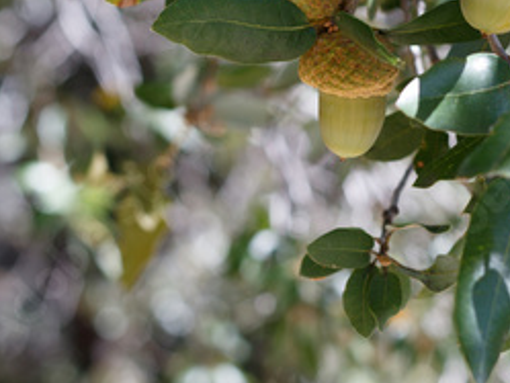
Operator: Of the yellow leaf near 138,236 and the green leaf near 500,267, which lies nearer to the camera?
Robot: The green leaf
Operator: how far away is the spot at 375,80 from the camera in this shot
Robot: 0.292 metres
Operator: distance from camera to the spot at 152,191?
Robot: 0.518 metres
